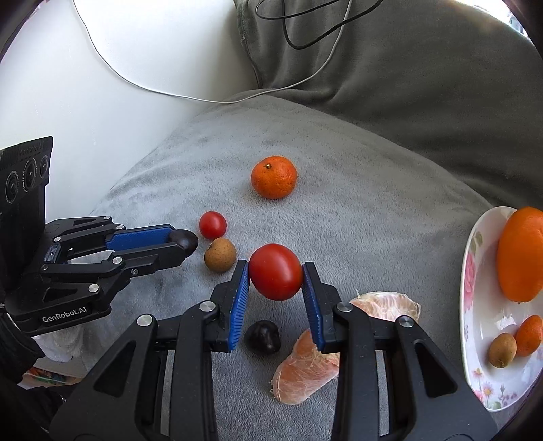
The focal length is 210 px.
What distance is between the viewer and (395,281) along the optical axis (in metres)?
0.13

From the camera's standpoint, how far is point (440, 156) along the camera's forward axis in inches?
7.42

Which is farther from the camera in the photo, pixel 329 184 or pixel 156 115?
pixel 156 115

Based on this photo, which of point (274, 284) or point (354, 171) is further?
point (354, 171)

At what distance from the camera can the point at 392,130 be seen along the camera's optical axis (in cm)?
22.7

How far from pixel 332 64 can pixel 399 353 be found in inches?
12.25

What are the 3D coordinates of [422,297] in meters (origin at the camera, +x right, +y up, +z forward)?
(0.109, -0.061, 0.115)

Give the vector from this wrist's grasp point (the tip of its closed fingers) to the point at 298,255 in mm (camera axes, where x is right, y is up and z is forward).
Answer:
(19, 5, 28)

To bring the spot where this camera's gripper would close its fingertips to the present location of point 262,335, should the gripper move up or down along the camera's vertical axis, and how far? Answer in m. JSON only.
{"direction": "down", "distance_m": 0.039}

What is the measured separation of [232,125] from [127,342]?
295mm

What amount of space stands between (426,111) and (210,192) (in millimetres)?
265

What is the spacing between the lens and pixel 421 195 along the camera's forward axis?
160 mm

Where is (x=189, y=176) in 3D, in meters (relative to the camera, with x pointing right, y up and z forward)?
(-0.102, 0.046, 0.238)

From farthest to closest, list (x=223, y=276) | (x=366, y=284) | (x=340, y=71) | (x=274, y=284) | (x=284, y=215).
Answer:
1. (x=340, y=71)
2. (x=284, y=215)
3. (x=223, y=276)
4. (x=366, y=284)
5. (x=274, y=284)

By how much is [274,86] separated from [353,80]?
16.2cm

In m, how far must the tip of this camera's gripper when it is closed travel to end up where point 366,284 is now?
0.07

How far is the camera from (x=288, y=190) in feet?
0.60

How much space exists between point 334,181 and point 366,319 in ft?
0.47

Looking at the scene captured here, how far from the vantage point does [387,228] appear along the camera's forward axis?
15.2cm

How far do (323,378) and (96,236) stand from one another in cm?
19.2

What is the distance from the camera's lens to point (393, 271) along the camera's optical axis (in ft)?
0.43

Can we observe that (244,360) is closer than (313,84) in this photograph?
Yes

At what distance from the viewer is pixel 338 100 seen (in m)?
0.27

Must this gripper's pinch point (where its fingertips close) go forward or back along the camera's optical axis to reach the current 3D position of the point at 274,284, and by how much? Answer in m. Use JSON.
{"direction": "back", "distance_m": 0.024}

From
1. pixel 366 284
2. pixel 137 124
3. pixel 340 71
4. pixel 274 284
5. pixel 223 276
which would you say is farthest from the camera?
pixel 137 124

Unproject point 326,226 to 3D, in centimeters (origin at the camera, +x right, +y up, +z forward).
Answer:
(4.4, -1.0, 16.5)

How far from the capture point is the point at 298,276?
0.352ft
